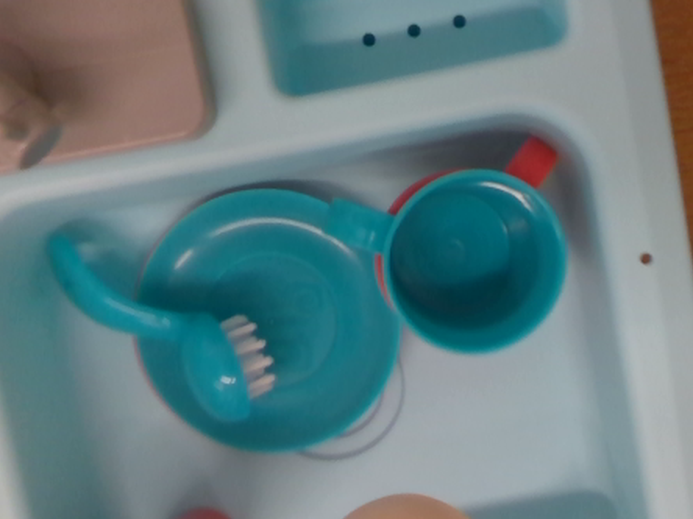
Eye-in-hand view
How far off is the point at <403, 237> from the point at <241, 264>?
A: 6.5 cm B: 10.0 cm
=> A
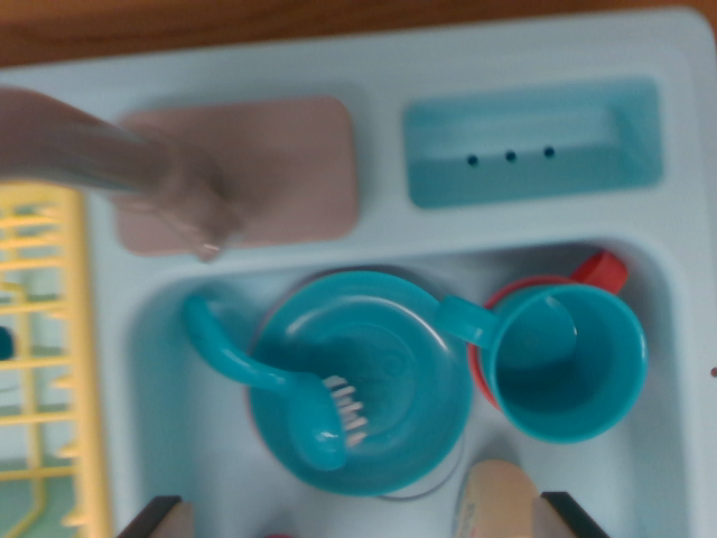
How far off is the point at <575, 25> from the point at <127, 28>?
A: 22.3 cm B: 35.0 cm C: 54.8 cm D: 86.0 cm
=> A
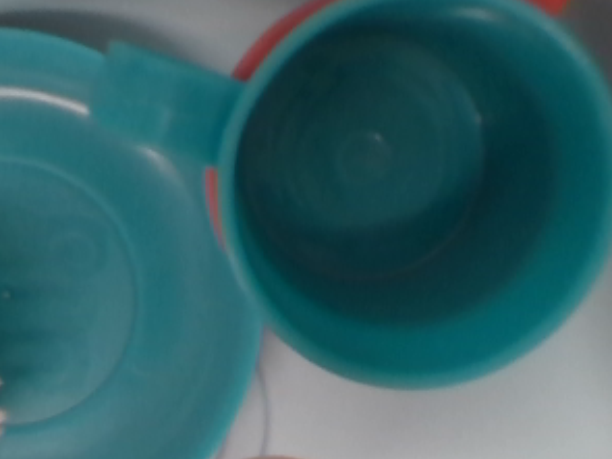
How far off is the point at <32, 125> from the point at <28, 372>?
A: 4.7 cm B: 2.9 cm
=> A
